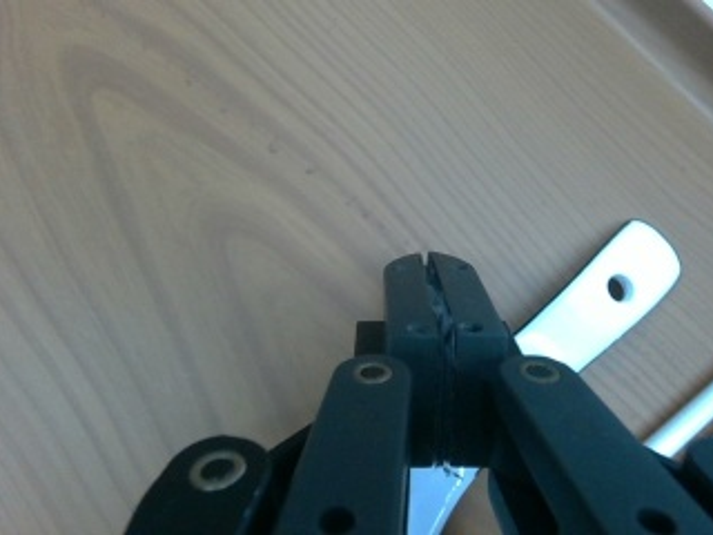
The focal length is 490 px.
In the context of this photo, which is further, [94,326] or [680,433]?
[94,326]

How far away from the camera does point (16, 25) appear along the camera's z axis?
0.457 ft

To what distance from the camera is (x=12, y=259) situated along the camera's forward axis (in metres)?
0.129

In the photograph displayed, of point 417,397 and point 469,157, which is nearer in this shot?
point 417,397

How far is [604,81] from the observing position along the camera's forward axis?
0.392 feet

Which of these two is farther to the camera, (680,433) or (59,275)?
(59,275)

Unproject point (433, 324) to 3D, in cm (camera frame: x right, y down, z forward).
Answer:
(1.2, 0.9, 7.7)

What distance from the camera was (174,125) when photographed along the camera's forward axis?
0.130m

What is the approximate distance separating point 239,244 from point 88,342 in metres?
0.045

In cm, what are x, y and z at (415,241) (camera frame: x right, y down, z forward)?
(1.5, -0.6, 11.8)

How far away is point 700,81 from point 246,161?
11.6 centimetres

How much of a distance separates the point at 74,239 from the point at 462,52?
11.1 cm

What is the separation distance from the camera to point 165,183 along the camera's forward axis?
0.128 meters

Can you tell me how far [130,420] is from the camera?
120 mm

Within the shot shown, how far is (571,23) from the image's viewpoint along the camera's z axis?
0.403 ft

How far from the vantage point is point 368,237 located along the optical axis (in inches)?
4.72

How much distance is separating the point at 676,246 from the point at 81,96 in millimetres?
158

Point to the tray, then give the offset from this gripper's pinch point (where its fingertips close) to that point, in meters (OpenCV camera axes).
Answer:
(134, 224), offset (-0.072, -0.017, 0.015)
